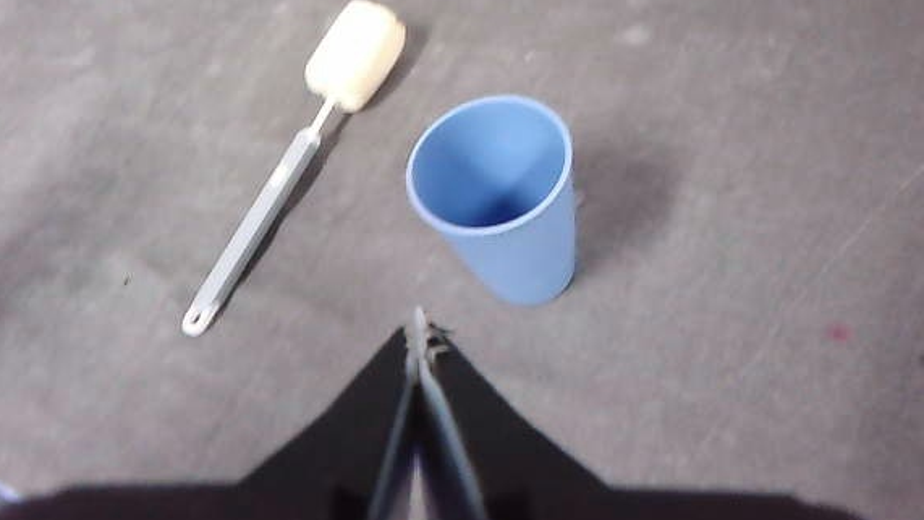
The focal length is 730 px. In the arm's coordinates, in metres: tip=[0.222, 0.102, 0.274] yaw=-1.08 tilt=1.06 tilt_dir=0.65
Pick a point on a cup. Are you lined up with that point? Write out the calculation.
Cup: at (499, 195)
Where the gripper would land if lowered vertically: below the image
Gap right in the image ~ -0.009 m
Gap up in the image ~ 0.208 m
Image right, in the arm's axes = (cos(yaw), sin(yaw)) = (cos(-1.08), sin(-1.08)) = (0.471, -0.882)
Image up, in the arm's axes = (-sin(yaw), cos(yaw)) = (0.882, 0.471)
Move = gap right * image right + gap up * image up = -0.009 * (0.471, -0.882) + 0.208 * (0.882, 0.471) = (0.179, 0.106) m
New position = tip + move = (0.222, 0.102) + (0.179, 0.106) = (0.401, 0.208) m
Distance to move = sqrt(0.179**2 + 0.106**2) = 0.208 m
Lined up (within 0.02 m)? 0.208 >= 0.02, so no
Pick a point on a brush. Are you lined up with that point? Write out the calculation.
Brush: at (285, 167)
Where the gripper would land if lowered vertically: below the image
Gap right in the image ~ -0.165 m
Gap up in the image ~ 0.282 m
Image right, in the arm's axes = (cos(yaw), sin(yaw)) = (cos(-1.08), sin(-1.08)) = (0.471, -0.882)
Image up, in the arm's axes = (-sin(yaw), cos(yaw)) = (0.882, 0.471)
Move = gap right * image right + gap up * image up = -0.165 * (0.471, -0.882) + 0.282 * (0.882, 0.471) = (0.171, 0.278) m
New position = tip + move = (0.222, 0.102) + (0.171, 0.278) = (0.393, 0.380) m
Distance to move = sqrt(0.171**2 + 0.278**2) = 0.326 m
Lined up (within 0.02 m)? 0.326 >= 0.02, so no
